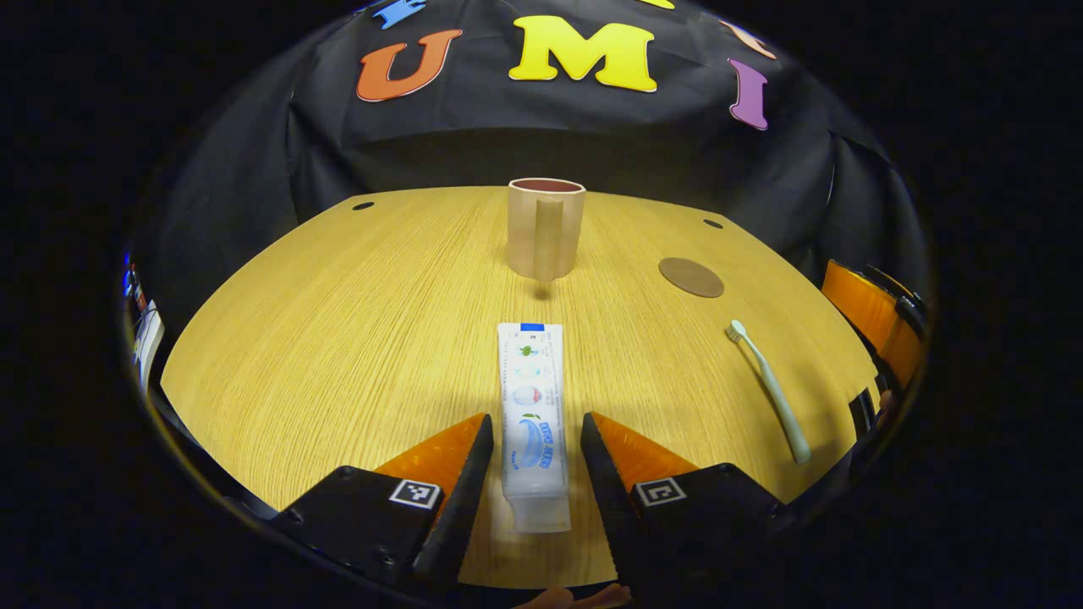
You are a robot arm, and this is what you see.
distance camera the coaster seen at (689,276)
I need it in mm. Estimated at 289 mm.
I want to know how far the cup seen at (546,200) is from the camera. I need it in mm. Approximately 182 mm.
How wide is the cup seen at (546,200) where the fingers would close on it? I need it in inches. I'd estimate 2.6 in.
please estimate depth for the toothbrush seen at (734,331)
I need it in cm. 20.1 cm, roughly.
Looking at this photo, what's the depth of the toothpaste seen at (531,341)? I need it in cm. 18.9 cm.
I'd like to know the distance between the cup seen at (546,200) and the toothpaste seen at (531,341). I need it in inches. Approximately 4.6 in.
